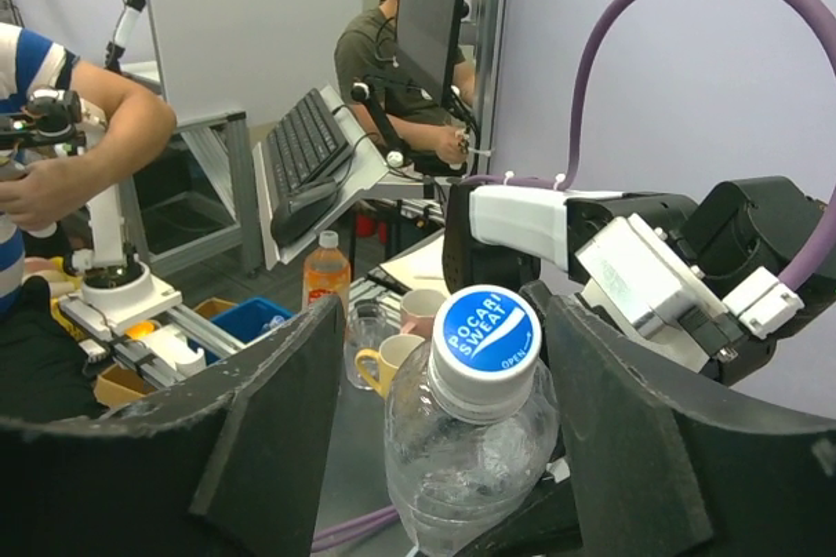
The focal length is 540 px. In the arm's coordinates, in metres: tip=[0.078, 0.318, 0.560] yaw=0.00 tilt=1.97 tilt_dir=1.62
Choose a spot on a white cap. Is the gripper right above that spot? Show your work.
White cap: at (486, 332)
Where the gripper would land: (433, 363)
Error right in the image ~ 0.013 m
Error up in the image ~ -0.008 m (measured parallel to the ground, though from here the point appears above the landing spot)
Image right, in the arm's axes = (cos(yaw), sin(yaw)) = (cos(0.00), sin(0.00)) = (1.000, 0.000)
Image up, in the arm's axes = (-sin(yaw), cos(yaw)) = (0.000, 1.000)
Move = error right * image right + error up * image up = 0.013 * (1.000, 0.000) + (-0.008) * (0.000, 1.000) = (0.013, -0.008) m
New position = tip + move = (0.078, 0.318) + (0.013, -0.008) = (0.091, 0.310) m
Length of the move = sqrt(0.013**2 + (-0.008)**2) = 0.015 m
Lined up (within 0.02 m)? 0.015 < 0.02, so yes
